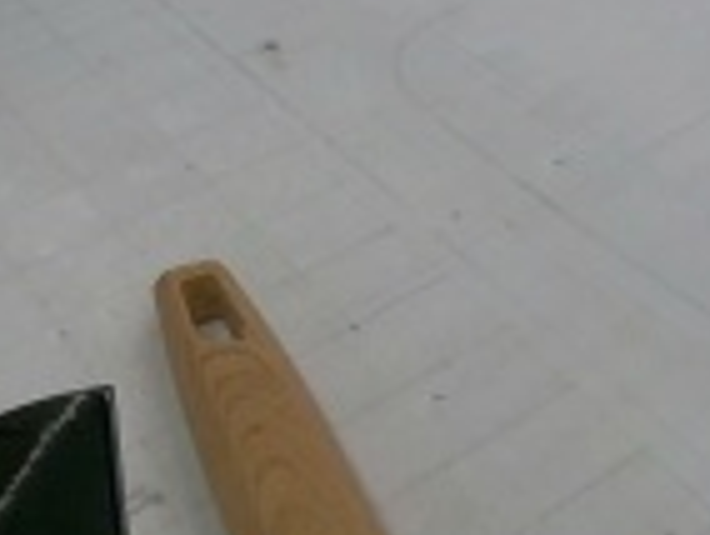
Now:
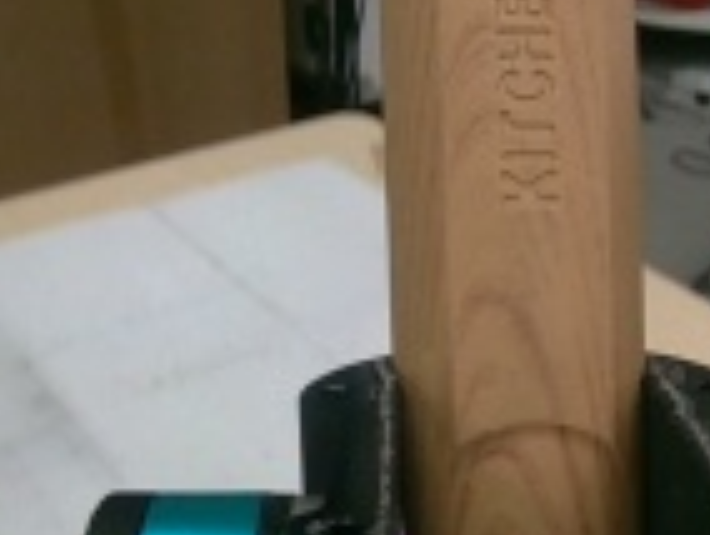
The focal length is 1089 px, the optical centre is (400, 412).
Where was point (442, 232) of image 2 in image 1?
moved
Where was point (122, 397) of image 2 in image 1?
out of view
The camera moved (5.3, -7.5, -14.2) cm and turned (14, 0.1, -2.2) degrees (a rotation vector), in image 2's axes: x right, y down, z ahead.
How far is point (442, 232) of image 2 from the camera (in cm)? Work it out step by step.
Same point in image 1: it moved, so can't triangulate
Estimated depth ≈ 10.3 cm
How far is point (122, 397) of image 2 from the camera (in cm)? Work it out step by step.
Same point in image 1: out of view, so can't triangulate
Estimated depth ≈ 52.3 cm
